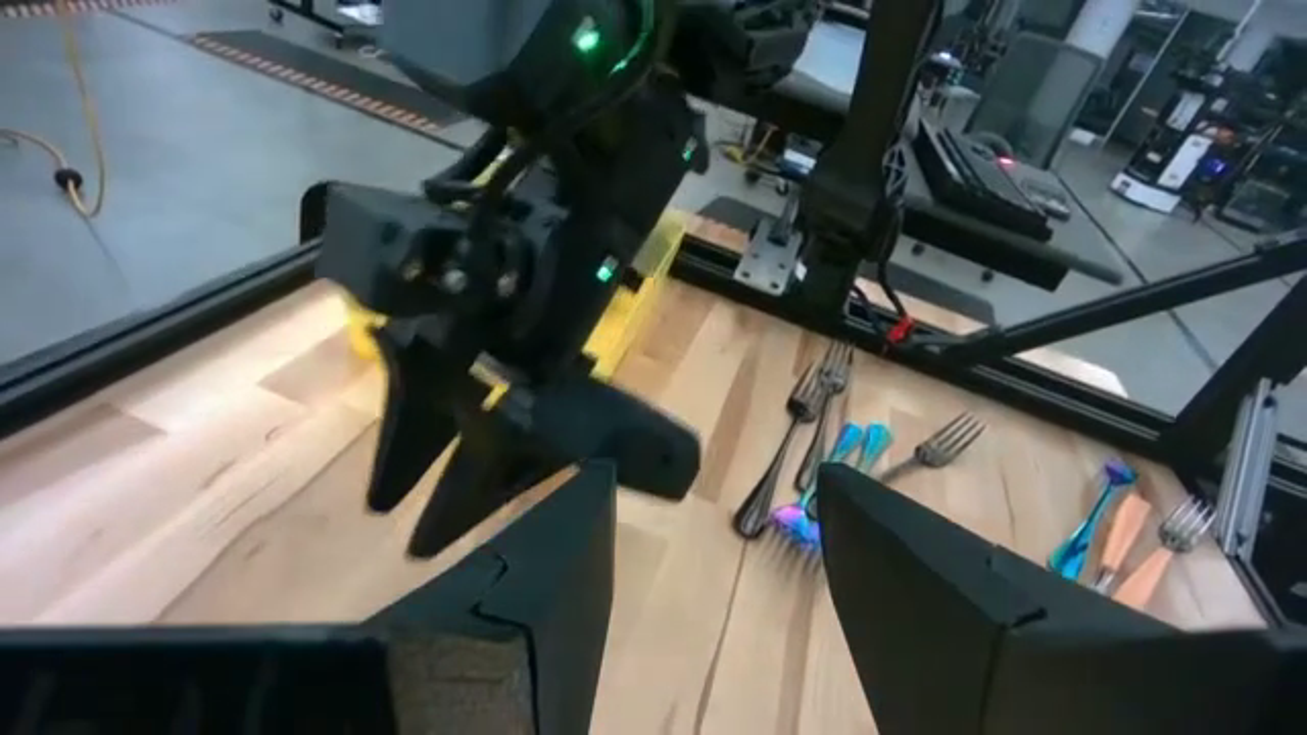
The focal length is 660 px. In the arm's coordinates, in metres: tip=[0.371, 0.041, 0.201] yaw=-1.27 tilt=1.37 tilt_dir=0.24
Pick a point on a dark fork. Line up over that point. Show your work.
Dark fork: at (805, 397)
Going straight down, the gripper lands: below the image
Error right in the image: about 0.163 m
Error up in the image: about 0.365 m
Image right, in the arm's axes = (cos(yaw), sin(yaw)) = (cos(-1.27), sin(-1.27)) = (0.296, -0.955)
Image up, in the arm's axes = (-sin(yaw), cos(yaw)) = (0.955, 0.296)
Move = error right * image right + error up * image up = 0.163 * (0.296, -0.955) + 0.365 * (0.955, 0.296) = (0.397, -0.048) m
Goal = tip + move = (0.371, 0.041) + (0.397, -0.048) = (0.768, -0.007) m
Length of the move = sqrt(0.397^2 + (-0.048)^2) = 0.400 m
Lined up before the move (within 0.02 m)? 0.400 >= 0.02, so no
